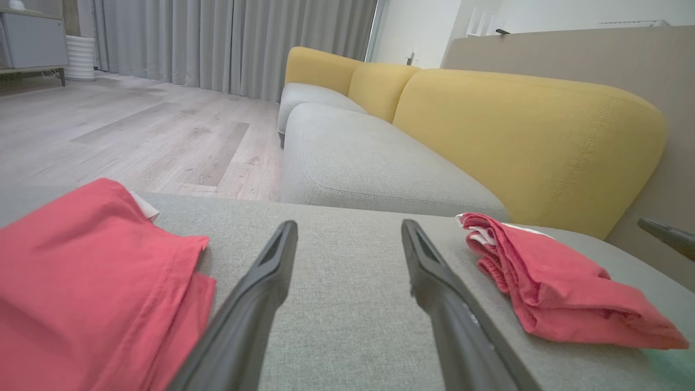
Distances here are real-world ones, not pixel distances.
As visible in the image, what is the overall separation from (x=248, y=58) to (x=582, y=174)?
337.5 centimetres

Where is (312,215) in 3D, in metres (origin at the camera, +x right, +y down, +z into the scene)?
(-0.045, 0.010, 0.340)

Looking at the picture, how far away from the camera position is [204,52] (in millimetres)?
2888

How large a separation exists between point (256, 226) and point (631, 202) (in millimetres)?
950

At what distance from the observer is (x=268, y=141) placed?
5.920 ft

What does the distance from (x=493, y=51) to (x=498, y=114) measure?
72.0cm

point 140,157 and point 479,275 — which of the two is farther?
point 140,157

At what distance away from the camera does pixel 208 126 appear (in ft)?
5.912

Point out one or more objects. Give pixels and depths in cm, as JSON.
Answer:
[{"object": "yellow backrest", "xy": [532, 135], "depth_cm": 70.0}]

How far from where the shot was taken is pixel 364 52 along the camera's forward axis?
10.674 feet

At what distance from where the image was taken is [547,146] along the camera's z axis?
66.0cm

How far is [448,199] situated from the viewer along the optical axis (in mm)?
622

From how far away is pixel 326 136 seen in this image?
0.810 meters

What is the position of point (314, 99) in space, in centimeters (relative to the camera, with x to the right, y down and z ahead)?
(-20.7, -67.5, 164.2)

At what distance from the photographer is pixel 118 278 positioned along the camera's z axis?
0.450 ft

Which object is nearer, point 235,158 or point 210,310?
point 210,310

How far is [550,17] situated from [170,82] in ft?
11.414

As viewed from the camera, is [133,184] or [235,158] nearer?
[133,184]
